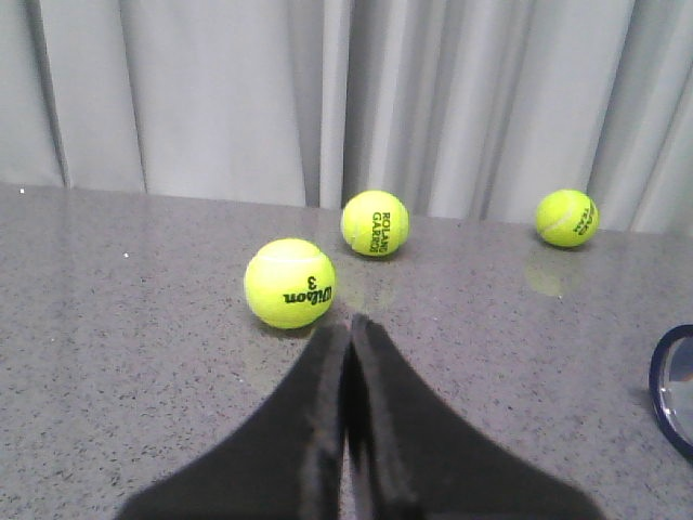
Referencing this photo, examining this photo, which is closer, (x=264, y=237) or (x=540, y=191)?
(x=264, y=237)

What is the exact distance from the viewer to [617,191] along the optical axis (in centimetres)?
64.2

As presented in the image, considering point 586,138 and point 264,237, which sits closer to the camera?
point 264,237

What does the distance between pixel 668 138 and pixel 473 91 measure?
23.3 cm

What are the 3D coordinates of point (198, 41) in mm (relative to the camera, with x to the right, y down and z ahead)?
(-159, -211, 578)

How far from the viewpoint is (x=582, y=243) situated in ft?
1.923

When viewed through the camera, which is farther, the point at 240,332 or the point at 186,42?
the point at 186,42

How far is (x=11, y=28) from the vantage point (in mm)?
559

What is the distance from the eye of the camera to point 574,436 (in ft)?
1.059

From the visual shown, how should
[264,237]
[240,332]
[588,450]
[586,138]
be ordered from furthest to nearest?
1. [586,138]
2. [264,237]
3. [240,332]
4. [588,450]

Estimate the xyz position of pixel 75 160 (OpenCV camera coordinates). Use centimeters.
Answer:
(-31.8, -9.0, 62.9)

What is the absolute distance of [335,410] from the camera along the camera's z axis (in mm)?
84

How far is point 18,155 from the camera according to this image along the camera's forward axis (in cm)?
62.6

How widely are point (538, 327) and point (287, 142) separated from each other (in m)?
0.349

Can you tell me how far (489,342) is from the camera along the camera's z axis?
0.408 metres

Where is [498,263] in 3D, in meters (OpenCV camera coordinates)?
(0.154, 0.026, 0.545)

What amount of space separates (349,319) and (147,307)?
156mm

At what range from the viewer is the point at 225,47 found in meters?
0.579

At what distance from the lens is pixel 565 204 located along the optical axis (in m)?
0.569

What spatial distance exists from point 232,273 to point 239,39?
0.264 m

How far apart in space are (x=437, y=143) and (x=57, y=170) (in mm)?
451

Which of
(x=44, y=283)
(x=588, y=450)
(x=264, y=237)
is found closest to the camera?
(x=588, y=450)

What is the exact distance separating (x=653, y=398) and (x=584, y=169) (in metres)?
0.353
